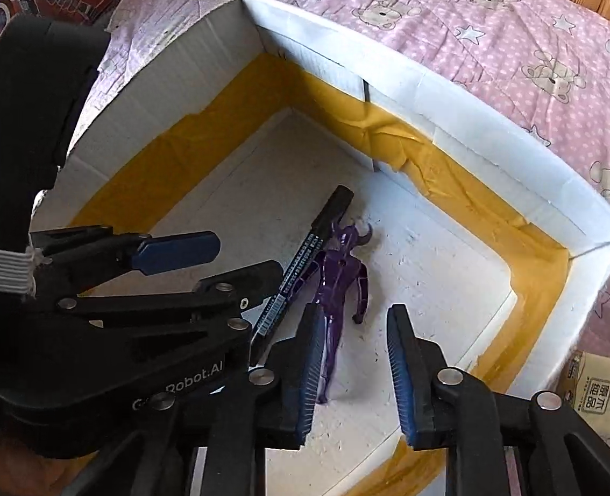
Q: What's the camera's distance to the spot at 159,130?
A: 18.0cm
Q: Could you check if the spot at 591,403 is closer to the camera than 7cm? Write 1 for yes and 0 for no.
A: 0
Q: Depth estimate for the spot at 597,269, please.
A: 8.3cm
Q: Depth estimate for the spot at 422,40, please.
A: 24.8cm
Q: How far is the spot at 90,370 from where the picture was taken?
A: 6.6cm
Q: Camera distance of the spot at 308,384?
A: 8.4cm
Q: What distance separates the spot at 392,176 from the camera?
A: 21.5cm
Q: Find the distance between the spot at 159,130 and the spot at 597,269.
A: 23.0cm
